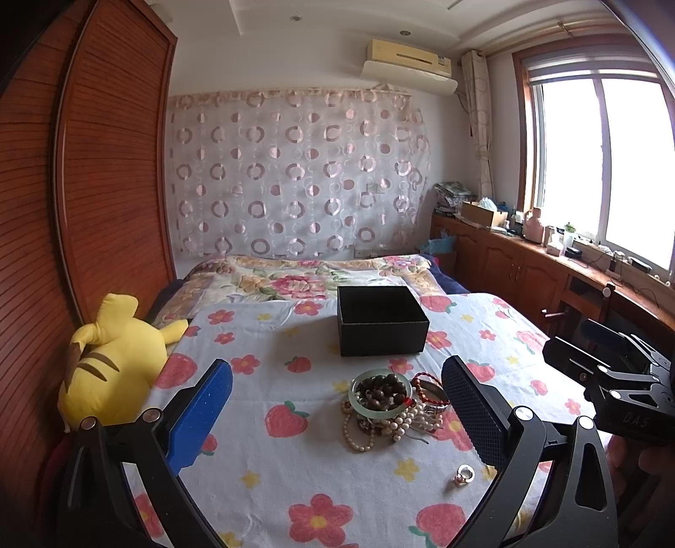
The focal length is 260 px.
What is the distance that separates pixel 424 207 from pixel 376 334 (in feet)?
7.29

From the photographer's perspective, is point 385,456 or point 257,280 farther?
point 257,280

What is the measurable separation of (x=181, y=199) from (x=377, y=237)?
5.869 feet

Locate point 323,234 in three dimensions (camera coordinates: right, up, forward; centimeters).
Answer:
(-11.8, 45.8, 222.9)

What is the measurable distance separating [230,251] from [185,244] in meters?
0.44

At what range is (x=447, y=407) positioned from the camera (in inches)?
10.82

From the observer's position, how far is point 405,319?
44.5 centimetres

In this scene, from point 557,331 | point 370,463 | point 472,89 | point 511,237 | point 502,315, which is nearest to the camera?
point 370,463

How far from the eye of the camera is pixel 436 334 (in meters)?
0.42

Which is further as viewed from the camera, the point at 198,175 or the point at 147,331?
the point at 198,175

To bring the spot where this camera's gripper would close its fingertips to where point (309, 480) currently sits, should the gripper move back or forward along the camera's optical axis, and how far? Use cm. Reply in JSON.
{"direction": "forward", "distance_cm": 6.3}

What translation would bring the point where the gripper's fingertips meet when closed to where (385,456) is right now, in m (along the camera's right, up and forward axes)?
(0.049, -0.137, 0.089)

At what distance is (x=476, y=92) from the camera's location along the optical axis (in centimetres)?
155.9

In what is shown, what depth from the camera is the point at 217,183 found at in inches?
73.91

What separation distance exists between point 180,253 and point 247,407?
223.8cm

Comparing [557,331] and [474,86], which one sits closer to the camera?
[557,331]

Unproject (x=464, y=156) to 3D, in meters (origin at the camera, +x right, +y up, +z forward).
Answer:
(1.265, 1.304, 2.131)

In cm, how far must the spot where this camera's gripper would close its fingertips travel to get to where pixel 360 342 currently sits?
23.3

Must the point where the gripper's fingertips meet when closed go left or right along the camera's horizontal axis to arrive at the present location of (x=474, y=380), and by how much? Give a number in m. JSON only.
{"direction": "right", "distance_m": 0.052}

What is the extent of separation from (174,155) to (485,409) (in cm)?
245.6

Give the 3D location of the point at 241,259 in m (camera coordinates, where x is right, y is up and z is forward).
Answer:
(-0.563, 0.158, 1.449)

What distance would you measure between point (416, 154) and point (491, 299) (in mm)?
1974

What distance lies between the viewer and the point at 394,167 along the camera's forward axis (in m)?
2.07

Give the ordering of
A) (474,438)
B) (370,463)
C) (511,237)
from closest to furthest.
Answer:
(474,438) < (370,463) < (511,237)

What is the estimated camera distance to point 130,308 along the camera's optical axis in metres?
0.51

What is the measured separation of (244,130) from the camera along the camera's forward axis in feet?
5.73

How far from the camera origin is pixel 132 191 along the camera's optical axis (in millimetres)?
773
